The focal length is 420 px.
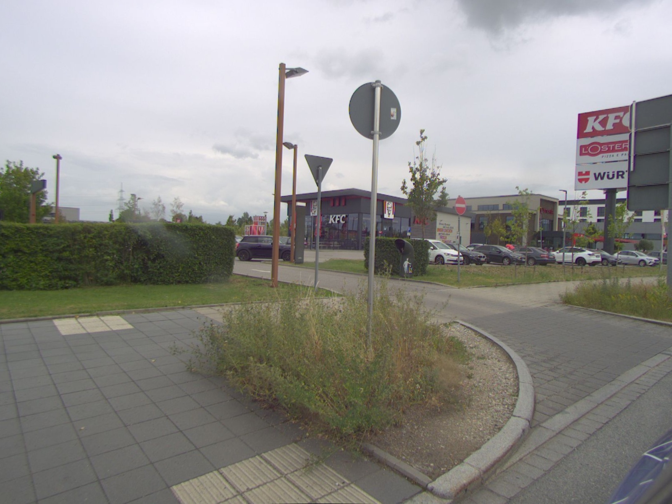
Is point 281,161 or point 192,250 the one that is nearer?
point 192,250

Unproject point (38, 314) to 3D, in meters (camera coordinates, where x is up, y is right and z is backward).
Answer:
(-0.88, -4.34, -5.94)

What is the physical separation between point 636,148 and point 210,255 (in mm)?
14101

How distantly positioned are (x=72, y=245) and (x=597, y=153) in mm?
65316

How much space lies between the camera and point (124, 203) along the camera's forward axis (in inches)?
2149

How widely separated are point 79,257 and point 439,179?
13255mm

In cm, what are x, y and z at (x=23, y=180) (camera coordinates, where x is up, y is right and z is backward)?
(392, -1788, -2322)

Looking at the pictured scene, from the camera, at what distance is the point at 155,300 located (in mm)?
7762

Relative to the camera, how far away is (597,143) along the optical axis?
58.0 metres

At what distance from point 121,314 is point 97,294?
2.03 metres

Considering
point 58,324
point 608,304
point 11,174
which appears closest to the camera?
point 58,324

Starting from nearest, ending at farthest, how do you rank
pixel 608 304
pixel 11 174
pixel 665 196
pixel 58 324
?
pixel 58 324
pixel 608 304
pixel 665 196
pixel 11 174

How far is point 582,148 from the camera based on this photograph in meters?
59.1

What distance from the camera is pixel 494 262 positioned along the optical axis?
32696 mm

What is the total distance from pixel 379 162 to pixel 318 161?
604 cm

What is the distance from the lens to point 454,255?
26.8 metres

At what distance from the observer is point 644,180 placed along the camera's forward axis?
46.0ft

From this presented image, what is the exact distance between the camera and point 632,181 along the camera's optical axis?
14.3 m

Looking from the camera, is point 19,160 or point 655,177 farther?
point 19,160

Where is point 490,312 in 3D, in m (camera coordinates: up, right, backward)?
(-1.21, 3.22, -8.82)

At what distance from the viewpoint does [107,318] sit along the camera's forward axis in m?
6.18

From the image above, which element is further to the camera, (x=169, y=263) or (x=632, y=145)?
(x=632, y=145)

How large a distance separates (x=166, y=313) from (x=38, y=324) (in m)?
1.74
